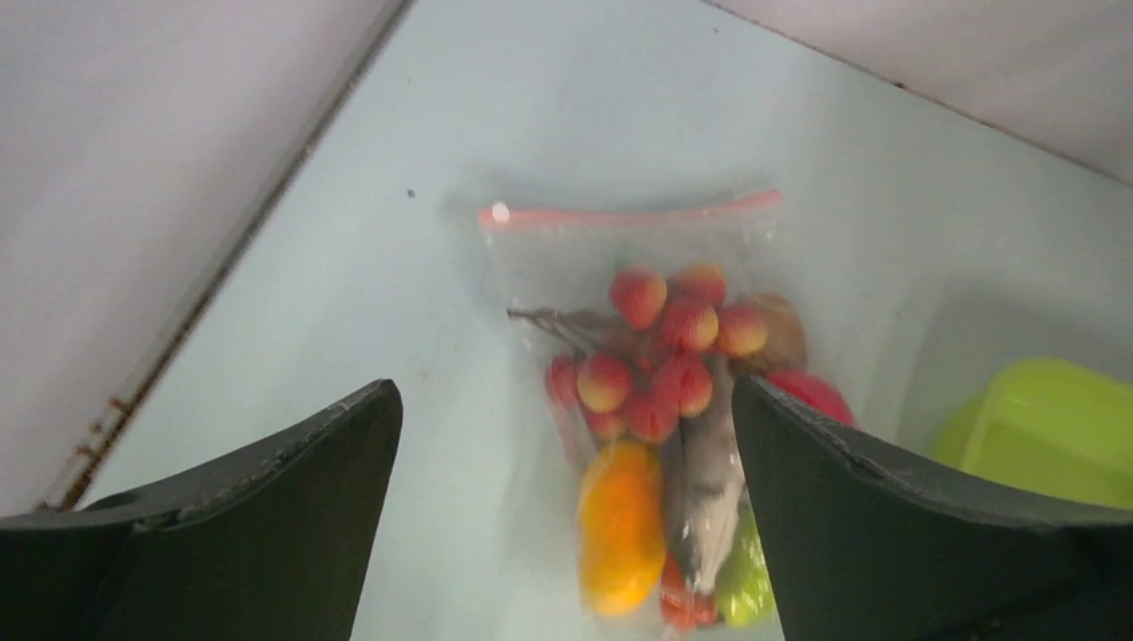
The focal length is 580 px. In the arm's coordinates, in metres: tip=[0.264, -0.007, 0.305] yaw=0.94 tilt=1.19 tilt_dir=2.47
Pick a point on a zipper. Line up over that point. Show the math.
Zipper: pixel (628, 218)
Spot straight below the gripper: (523, 471)
Gap right in the image ≈ 0.087 m
Gap up in the image ≈ 0.215 m
Image right, in the arm's axes = (cos(yaw), sin(yaw)) = (cos(0.94), sin(0.94)) = (0.590, 0.808)
Image up, in the arm's axes = (-sin(yaw), cos(yaw)) = (-0.808, 0.590)
Move = gap right × image right + gap up × image up = 0.087 × (0.590, 0.808) + 0.215 × (-0.808, 0.590) = (-0.122, 0.197) m
New position = tip + move = (0.264, -0.007) + (-0.122, 0.197) = (0.142, 0.190) m
Length of the move = √((-0.122)² + 0.197²) = 0.232 m
Lined up before moving (within 0.02 m)? 0.232 ≥ 0.02, so no
